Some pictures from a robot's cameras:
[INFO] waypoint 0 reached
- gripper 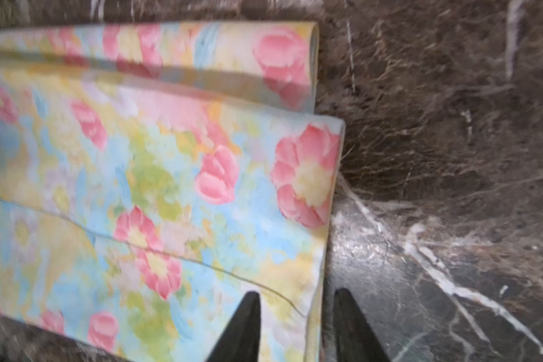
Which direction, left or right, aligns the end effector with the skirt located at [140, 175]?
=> Left, as far as I can tell.
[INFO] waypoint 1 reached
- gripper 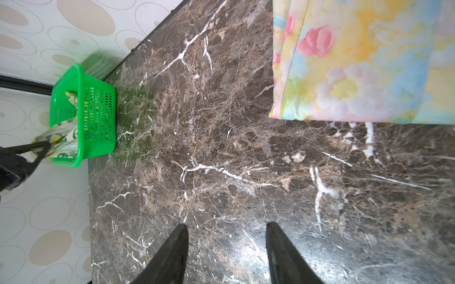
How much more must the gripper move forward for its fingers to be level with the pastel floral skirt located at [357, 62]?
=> Roughly 10.4 centimeters ahead of the tips.
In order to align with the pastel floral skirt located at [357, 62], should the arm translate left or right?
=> Right, I think.
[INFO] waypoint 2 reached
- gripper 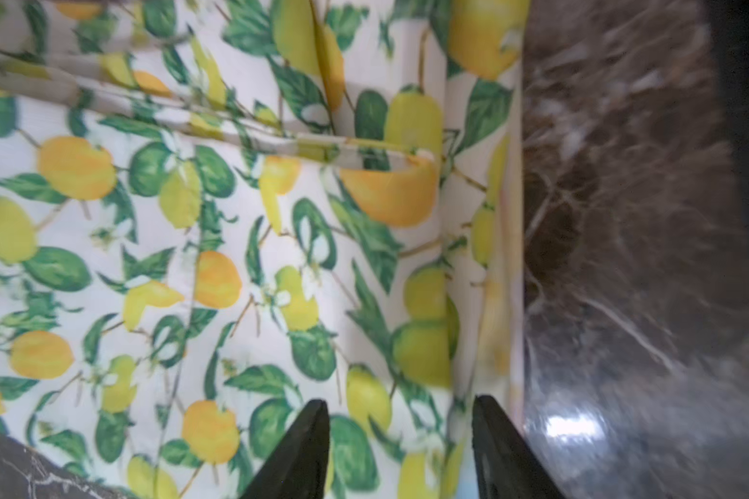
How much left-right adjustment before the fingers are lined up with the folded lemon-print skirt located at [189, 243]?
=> 8.1 centimeters to the left.
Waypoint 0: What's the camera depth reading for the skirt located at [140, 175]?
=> It's 16.3 centimeters away.
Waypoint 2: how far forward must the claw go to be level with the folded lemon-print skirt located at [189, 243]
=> About 4.5 centimeters.
